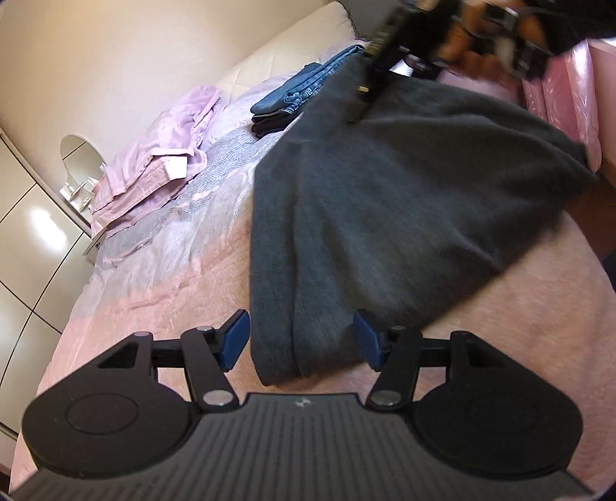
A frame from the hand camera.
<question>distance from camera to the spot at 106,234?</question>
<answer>1089 millimeters</answer>
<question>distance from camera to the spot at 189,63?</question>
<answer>1065 millimeters</answer>
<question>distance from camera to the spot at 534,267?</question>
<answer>119 millimeters</answer>
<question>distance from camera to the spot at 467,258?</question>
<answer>139 millimeters</answer>
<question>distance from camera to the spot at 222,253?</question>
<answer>389 millimeters</answer>
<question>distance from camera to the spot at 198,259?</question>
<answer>454 millimeters</answer>
